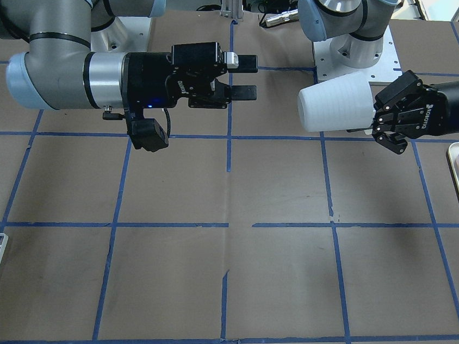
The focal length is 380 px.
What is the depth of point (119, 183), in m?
0.896
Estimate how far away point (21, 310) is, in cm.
74.4
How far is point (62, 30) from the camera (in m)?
0.488
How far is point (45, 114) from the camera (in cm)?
98.0
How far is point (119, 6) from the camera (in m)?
0.935
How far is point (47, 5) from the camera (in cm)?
48.5
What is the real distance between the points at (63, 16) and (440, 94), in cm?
51.2
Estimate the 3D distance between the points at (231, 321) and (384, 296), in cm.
32.2
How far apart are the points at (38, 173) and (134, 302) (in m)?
0.395
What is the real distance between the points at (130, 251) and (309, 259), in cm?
38.6
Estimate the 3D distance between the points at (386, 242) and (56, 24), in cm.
74.7
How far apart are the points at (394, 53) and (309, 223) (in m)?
0.619
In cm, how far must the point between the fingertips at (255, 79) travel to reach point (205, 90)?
7.2
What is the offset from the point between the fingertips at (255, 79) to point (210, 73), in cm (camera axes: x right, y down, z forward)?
-5.6, 0.4, -4.9
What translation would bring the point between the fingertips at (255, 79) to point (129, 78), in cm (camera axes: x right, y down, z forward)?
-16.1, 0.9, -3.9
